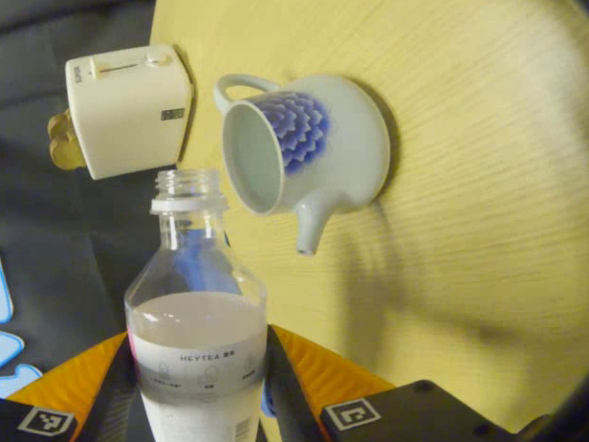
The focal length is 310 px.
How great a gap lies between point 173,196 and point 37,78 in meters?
0.668

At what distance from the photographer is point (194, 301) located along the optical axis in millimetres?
102

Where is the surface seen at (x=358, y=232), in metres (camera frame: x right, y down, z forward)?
(0.042, 0.008, 0.198)

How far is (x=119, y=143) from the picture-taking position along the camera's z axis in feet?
1.205

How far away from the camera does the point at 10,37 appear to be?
255mm

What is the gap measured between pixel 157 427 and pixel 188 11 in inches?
17.05

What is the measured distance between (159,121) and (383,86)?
0.335 meters

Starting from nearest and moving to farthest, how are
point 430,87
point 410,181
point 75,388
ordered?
1. point 75,388
2. point 430,87
3. point 410,181

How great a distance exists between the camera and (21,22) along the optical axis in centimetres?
22.4

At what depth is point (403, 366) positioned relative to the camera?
7.28 inches

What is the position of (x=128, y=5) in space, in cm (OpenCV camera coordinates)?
(-26.6, -46.5, 37.3)

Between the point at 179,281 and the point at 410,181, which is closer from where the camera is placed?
the point at 179,281

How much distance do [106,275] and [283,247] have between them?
0.373m

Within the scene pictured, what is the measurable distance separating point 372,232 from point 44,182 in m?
0.588

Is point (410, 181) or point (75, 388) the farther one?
point (410, 181)

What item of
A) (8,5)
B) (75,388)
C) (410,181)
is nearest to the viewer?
(75,388)

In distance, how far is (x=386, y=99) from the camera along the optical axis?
142 millimetres

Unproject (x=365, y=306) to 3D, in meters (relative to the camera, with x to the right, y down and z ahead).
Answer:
(0.055, 0.068, 0.209)

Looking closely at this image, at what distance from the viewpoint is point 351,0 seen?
0.123 m

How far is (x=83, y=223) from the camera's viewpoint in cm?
46.3

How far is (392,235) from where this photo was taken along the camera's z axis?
17.3 centimetres

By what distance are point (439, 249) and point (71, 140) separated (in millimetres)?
467

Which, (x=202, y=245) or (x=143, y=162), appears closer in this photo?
(x=202, y=245)
